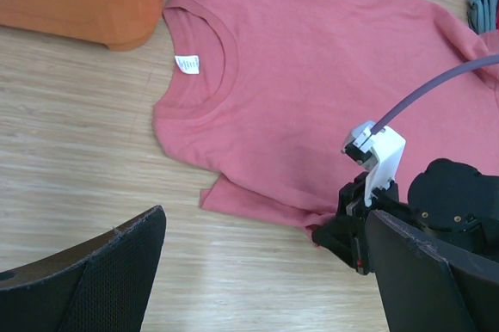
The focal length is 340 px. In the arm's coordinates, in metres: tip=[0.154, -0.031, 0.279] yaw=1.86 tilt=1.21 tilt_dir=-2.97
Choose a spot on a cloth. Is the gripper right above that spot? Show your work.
Cloth: pixel (308, 49)
Going straight down, the gripper lands at: (197, 254)
Error right in the picture: about 0.149 m
Error up in the picture: about 0.318 m
Picture right, in the arm's axes = (cos(yaw), sin(yaw)) = (cos(1.86), sin(1.86)) = (-0.285, 0.958)
Picture up, in the arm's axes = (-sin(yaw), cos(yaw)) = (-0.958, -0.285)
Move = error right * picture right + error up * picture up = 0.149 * (-0.285, 0.958) + 0.318 * (-0.958, -0.285) = (-0.347, 0.052) m
New position = tip + move = (0.154, -0.031) + (-0.347, 0.052) = (-0.193, 0.021) m
Distance to move = sqrt((-0.347)^2 + 0.052^2) = 0.351 m
Lined up (within 0.02 m)? 0.351 >= 0.02, so no
